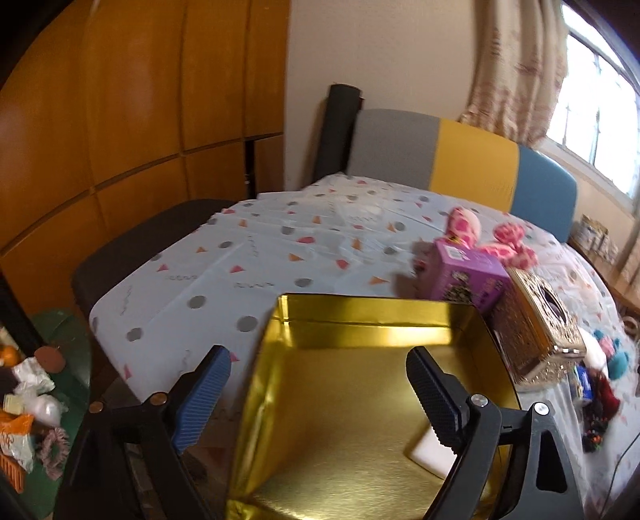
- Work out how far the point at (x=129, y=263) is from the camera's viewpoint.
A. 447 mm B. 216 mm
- A
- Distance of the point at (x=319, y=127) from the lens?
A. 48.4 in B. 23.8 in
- A
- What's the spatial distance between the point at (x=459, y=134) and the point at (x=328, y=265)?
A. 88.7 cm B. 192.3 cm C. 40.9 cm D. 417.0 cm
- A
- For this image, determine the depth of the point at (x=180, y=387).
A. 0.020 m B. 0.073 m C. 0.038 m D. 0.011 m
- B
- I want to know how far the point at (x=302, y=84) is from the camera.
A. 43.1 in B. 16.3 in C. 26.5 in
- A
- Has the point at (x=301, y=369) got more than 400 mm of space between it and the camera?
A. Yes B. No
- B
